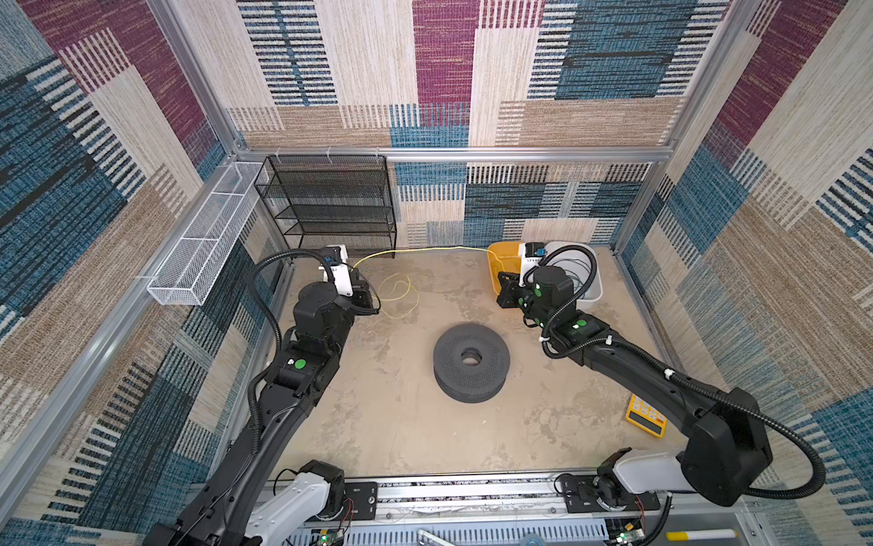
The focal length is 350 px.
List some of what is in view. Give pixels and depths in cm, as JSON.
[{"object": "dark grey cable spool", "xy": [459, 382], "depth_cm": 85.1}, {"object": "black mesh shelf rack", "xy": [323, 206], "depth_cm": 112.3}, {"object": "white wire mesh tray", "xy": [188, 274], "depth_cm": 71.6}]
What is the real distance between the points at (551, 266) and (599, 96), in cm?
55.2
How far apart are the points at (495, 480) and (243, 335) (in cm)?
77.7
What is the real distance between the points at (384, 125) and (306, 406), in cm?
74.2
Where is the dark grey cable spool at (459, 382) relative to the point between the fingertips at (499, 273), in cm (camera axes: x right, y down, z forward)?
-9.4, 26.8, 3.2
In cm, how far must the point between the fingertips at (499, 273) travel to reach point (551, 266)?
19.3
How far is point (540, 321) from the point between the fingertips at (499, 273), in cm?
19.6
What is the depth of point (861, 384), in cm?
54.9
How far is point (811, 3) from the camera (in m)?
0.621
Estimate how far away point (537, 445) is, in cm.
82.0
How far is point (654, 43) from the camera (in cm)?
79.7
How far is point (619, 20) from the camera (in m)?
0.756
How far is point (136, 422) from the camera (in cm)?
63.9
